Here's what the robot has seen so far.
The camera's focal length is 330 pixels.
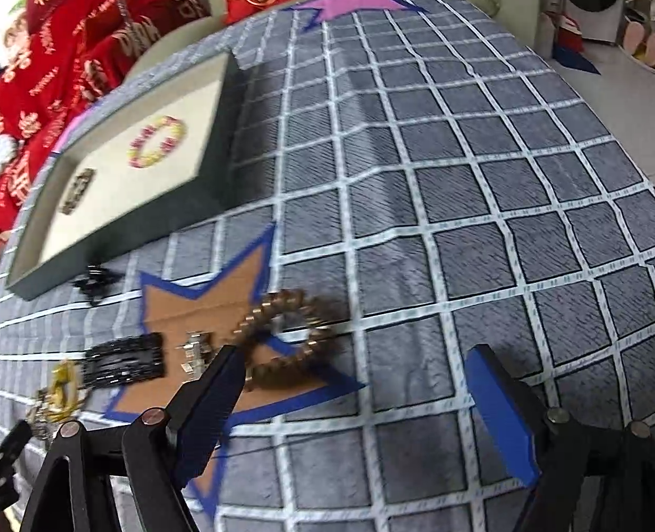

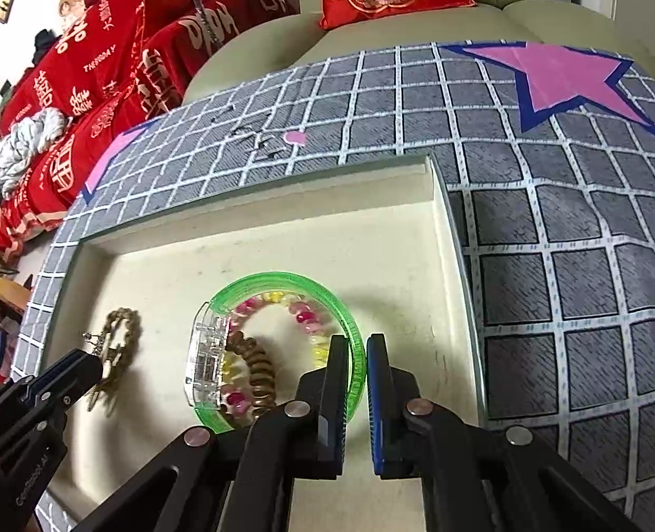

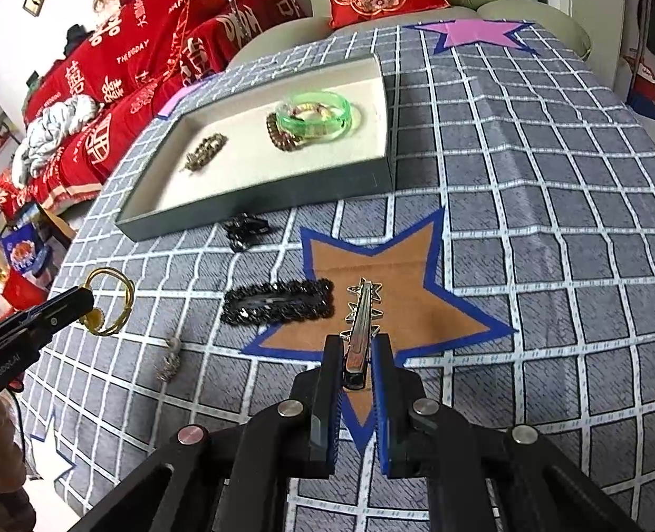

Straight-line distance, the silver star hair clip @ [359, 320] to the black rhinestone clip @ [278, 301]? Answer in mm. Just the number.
90
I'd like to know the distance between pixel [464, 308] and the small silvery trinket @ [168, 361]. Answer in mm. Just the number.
212
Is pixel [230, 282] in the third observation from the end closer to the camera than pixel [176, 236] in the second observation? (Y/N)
Y
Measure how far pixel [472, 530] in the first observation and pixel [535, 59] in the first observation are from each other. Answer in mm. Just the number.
338
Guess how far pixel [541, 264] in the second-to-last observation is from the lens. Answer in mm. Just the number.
136
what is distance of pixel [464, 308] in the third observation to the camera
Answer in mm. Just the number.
174
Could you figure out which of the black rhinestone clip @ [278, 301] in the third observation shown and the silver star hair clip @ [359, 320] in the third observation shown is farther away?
black rhinestone clip
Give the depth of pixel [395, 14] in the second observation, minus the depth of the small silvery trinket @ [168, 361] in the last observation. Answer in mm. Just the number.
389
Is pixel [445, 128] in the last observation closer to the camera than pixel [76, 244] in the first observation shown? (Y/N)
N
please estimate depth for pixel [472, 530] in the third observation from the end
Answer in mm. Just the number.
88
